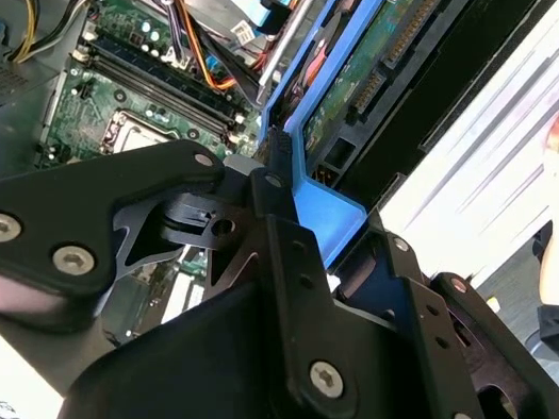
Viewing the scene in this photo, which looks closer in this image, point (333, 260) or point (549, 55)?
point (333, 260)

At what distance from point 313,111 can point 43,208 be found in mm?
110

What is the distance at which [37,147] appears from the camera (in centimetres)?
42.9

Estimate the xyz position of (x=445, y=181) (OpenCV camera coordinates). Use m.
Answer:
(0.179, -0.030, 0.451)

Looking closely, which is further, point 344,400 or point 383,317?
point 383,317

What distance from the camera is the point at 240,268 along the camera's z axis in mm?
97

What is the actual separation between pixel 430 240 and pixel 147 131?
1.105 feet

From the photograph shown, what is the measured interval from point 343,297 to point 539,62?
380 mm

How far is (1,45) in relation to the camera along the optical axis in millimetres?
375

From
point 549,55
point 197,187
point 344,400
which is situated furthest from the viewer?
point 549,55

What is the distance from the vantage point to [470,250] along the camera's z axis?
0.50m

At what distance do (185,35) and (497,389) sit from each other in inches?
12.06

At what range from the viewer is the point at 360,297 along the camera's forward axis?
12.0 centimetres

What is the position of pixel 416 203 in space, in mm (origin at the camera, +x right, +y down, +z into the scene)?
(153, -7, 466)

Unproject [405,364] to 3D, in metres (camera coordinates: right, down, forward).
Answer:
(0.025, 0.030, 0.082)

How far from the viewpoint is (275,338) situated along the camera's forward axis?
0.07m

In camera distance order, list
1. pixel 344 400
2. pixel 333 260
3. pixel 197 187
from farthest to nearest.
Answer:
pixel 333 260 > pixel 197 187 > pixel 344 400

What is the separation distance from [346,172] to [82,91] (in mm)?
333

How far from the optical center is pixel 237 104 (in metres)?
0.39

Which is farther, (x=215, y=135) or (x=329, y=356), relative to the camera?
(x=215, y=135)

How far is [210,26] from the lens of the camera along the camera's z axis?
365 mm

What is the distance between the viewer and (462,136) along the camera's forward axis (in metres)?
0.42

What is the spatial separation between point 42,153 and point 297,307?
0.44 m
